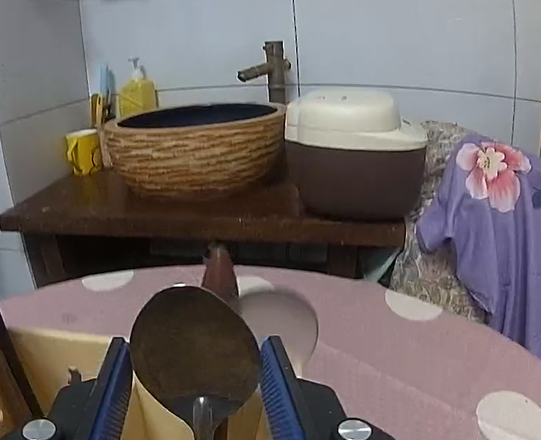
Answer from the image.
Tell me the distance from the viewpoint to the metal spoon at (195, 348). Give it in cm. Number only.
11.7
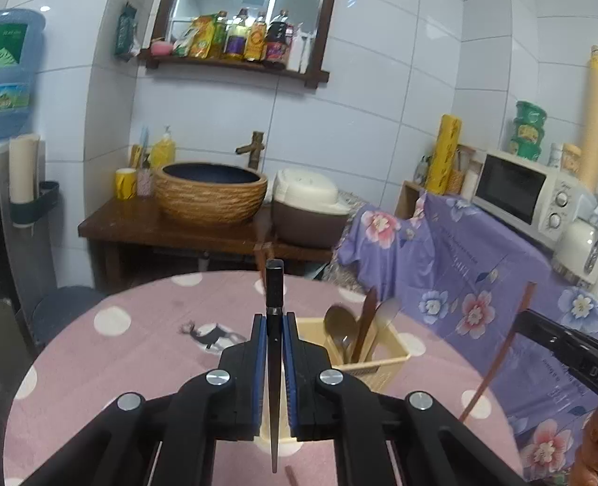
Tell me the distance from the viewpoint to the rice cooker at (310, 212). Give it in cm. Number only.
77.7
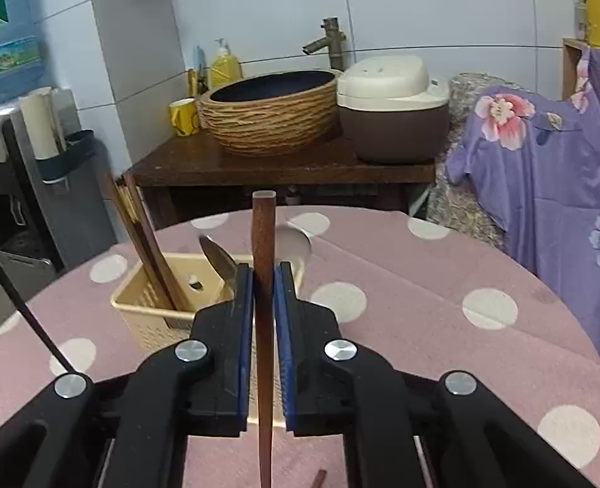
Tell me the distance from the viewpoint to the brown wooden chopstick at (264, 235). Give it in cm. Number only.
11.6
